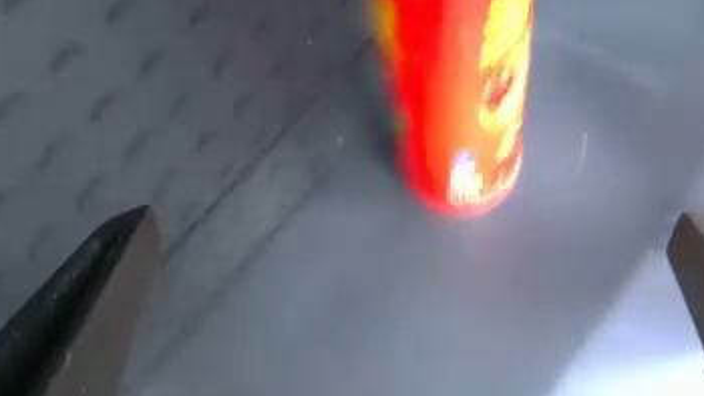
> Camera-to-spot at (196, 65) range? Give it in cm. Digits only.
26.9
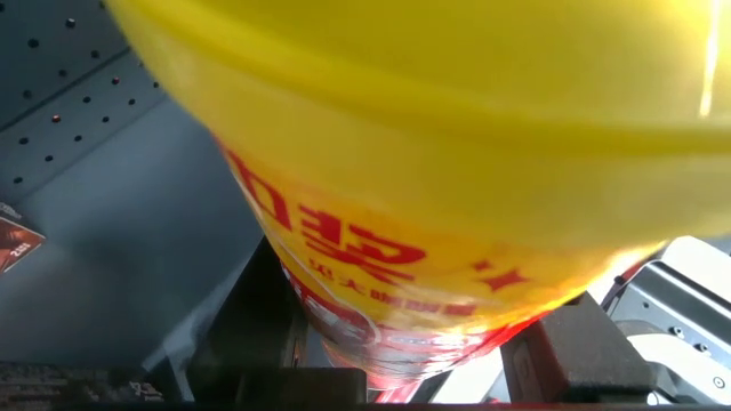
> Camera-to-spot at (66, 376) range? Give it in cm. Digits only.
16.4
